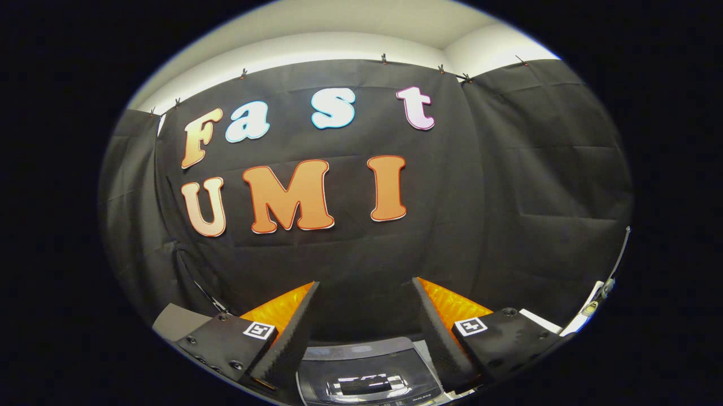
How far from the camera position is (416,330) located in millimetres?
986

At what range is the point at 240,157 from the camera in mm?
691

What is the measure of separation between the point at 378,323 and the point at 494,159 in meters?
1.287

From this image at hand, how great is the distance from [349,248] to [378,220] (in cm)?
19.8

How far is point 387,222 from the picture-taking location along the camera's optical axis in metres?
0.848

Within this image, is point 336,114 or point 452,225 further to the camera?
point 452,225

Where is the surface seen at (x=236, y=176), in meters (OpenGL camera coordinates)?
(-0.607, 0.182, -0.697)

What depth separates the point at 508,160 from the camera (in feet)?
2.468

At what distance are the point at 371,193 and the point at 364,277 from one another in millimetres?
473

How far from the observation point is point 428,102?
821 mm

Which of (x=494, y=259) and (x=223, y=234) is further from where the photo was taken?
(x=494, y=259)

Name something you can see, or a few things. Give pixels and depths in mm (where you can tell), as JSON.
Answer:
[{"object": "black cloth wall", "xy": [508, 197], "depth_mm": 778}, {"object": "washing machine", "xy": [367, 366]}, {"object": "clip", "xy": [591, 308]}]

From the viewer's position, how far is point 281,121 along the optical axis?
2.319ft

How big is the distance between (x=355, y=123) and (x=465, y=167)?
0.628 metres

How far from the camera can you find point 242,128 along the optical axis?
67.1cm

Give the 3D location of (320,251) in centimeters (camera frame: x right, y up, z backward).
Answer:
(-21.0, -21.5, -81.5)

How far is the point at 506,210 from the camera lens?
2.601 ft

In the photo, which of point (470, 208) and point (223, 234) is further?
point (470, 208)
